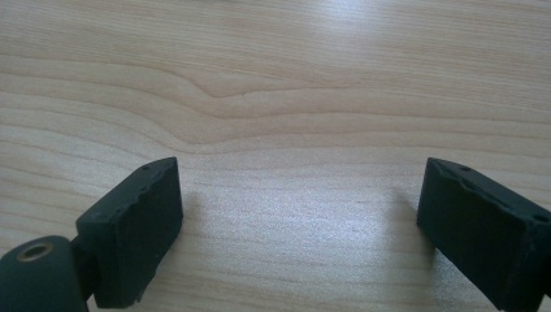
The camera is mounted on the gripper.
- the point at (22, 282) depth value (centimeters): 4.8
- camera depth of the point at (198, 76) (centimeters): 13.3
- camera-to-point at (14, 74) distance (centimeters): 13.4
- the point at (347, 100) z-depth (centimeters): 12.6
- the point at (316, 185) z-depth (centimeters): 10.8
